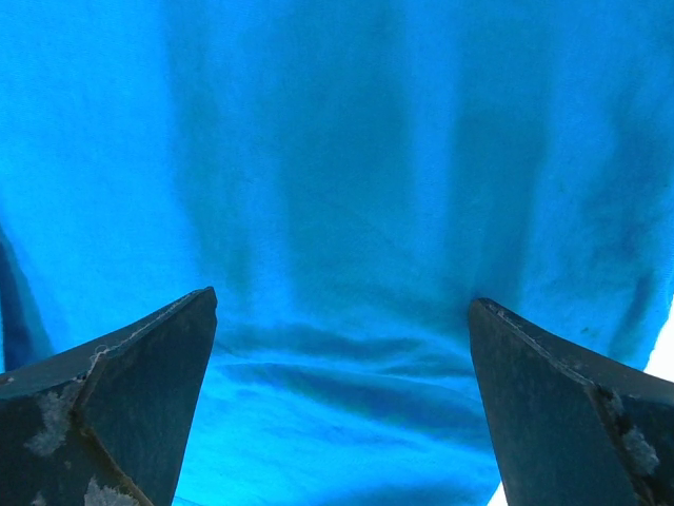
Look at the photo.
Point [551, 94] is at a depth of 117 millimeters.
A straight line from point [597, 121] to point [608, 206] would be 25 millimeters long.
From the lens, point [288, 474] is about 208 millimeters away.
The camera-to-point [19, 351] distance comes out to 196 millimeters.
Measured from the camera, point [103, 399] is 84 millimeters away.
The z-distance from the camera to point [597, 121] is 118 millimeters.
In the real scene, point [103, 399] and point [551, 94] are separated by 124 millimeters, point to point.
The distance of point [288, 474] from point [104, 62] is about 179 millimeters.
